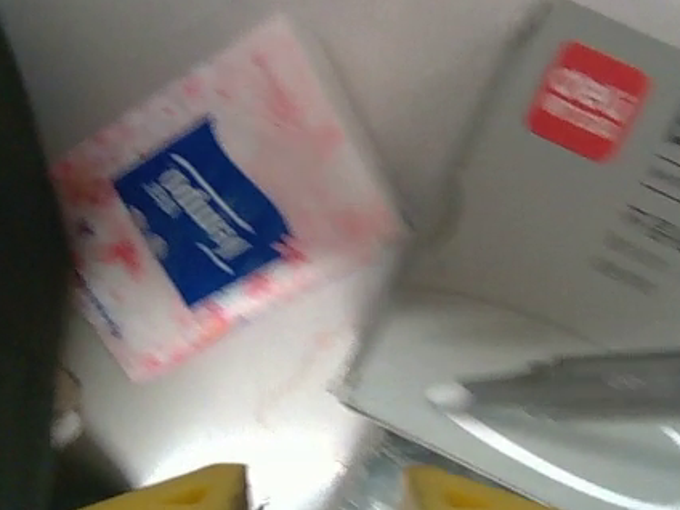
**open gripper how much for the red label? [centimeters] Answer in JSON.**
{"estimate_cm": 1.6}

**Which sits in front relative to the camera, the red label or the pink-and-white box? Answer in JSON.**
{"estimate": "red label"}

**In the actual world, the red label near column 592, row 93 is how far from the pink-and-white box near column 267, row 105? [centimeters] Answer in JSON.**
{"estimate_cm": 6.2}

